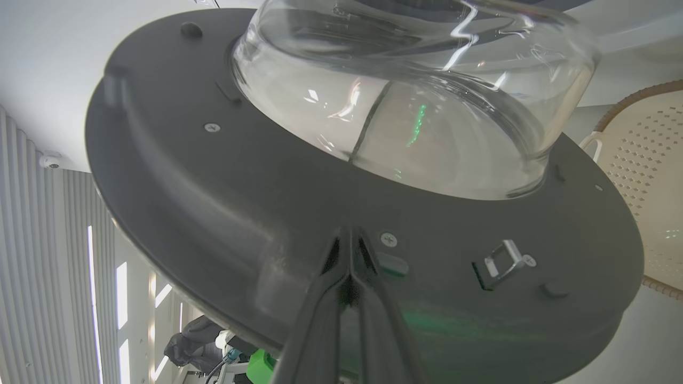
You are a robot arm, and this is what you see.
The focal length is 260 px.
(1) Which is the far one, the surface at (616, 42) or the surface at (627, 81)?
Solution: surface at (627, 81)
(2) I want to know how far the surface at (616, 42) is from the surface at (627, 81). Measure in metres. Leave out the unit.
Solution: 0.117
